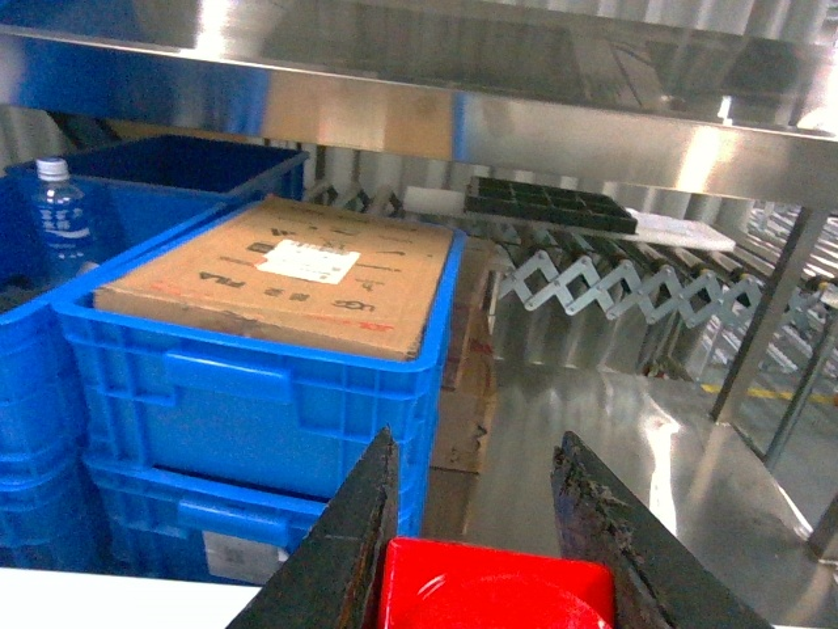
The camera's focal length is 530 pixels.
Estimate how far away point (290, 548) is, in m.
0.49
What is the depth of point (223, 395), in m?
0.43
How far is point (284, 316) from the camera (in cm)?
46.8
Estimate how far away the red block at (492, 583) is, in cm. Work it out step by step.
Real span ~ 3.2 cm
Edge pixels: (384, 583), (612, 583)
Span in pixels = 612 - 384 = 228 px
Depth = focal length * real span / span in pixels = 530 * 3.2 / 228 = 7.4 cm
